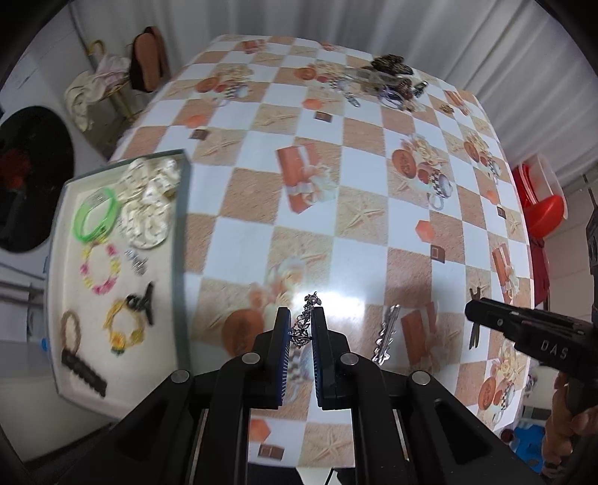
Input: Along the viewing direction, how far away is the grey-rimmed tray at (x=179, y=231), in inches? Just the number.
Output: 8.3
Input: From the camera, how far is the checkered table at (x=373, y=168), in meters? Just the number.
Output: 0.278
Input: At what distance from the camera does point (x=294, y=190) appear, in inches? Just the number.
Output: 10.1
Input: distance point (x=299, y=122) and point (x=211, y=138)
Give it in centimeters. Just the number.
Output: 12.4
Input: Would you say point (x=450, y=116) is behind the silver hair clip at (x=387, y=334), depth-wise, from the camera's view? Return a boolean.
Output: True
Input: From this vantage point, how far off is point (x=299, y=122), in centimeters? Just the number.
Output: 28.6
